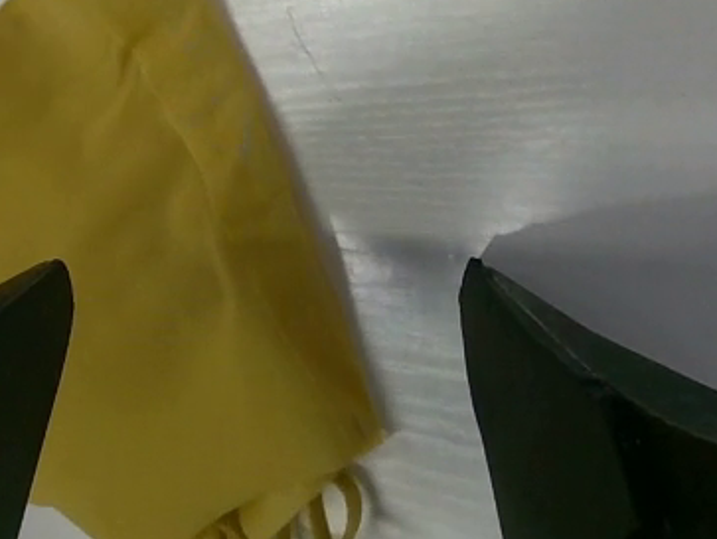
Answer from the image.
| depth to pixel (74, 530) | 24 centimeters |
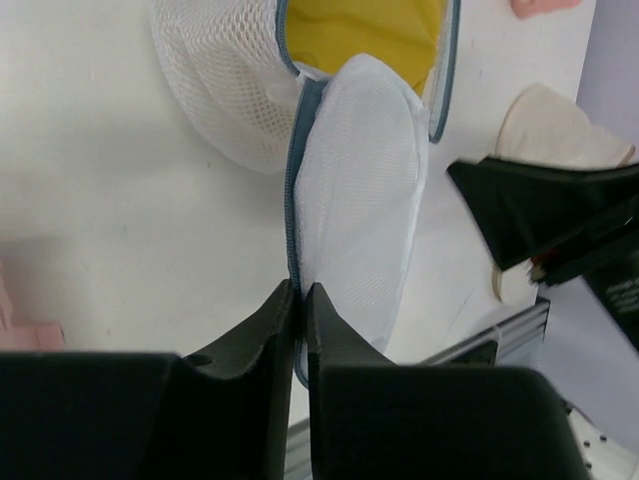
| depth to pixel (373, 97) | 16 centimeters |
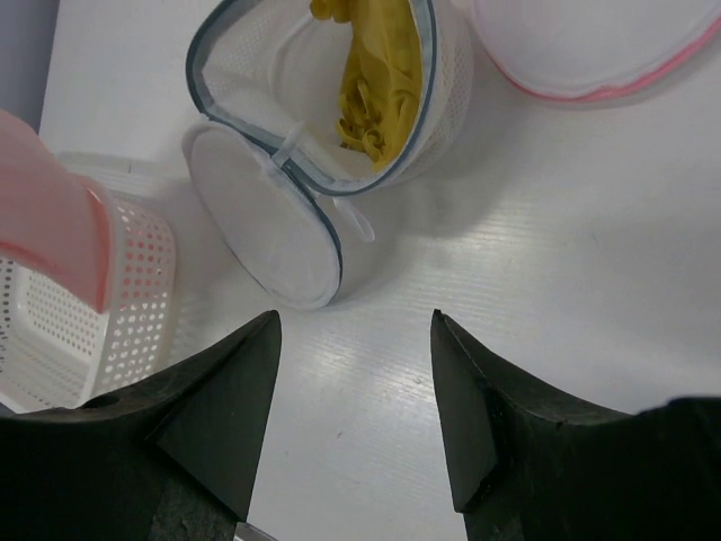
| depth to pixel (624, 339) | 27 centimeters |
